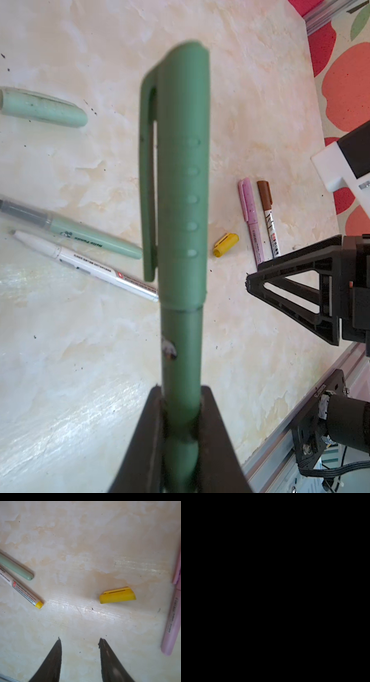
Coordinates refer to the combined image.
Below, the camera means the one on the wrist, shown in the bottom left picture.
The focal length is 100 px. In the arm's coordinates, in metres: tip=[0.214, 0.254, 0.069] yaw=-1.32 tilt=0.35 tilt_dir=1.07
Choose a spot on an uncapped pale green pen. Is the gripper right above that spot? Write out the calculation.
Uncapped pale green pen: pixel (7, 563)
Where the gripper would land: (89, 614)
Error right in the picture ≈ -0.120 m
Error up in the picture ≈ 0.067 m
Picture right, in the arm's axes = (cos(yaw), sin(yaw)) = (cos(-1.32), sin(-1.32)) = (0.248, -0.969)
Picture up, in the arm's axes = (-sin(yaw), cos(yaw)) = (0.969, 0.248)
Move = error right * picture right + error up * picture up = -0.120 * (0.248, -0.969) + 0.067 * (0.969, 0.248) = (0.035, 0.133) m
Goal = tip + move = (0.214, 0.254) + (0.035, 0.133) = (0.249, 0.387) m
Length of the move = sqrt(0.035^2 + 0.133^2) = 0.138 m
Lined up (within 0.02 m)? 0.138 >= 0.02, so no
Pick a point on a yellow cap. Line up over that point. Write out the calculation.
Yellow cap: pixel (117, 595)
Where the gripper would land: (89, 614)
Error right in the picture ≈ 0.035 m
Error up in the picture ≈ 0.033 m
Picture right, in the arm's axes = (cos(yaw), sin(yaw)) = (cos(-1.32), sin(-1.32)) = (0.248, -0.969)
Picture up, in the arm's axes = (-sin(yaw), cos(yaw)) = (0.969, 0.248)
Move = error right * picture right + error up * picture up = 0.035 * (0.248, -0.969) + 0.033 * (0.969, 0.248) = (0.041, -0.026) m
Goal = tip + move = (0.214, 0.254) + (0.041, -0.026) = (0.255, 0.228) m
Length of the move = sqrt(0.041^2 + (-0.026)^2) = 0.049 m
Already lined up (within 0.02 m)? 0.049 >= 0.02, so no
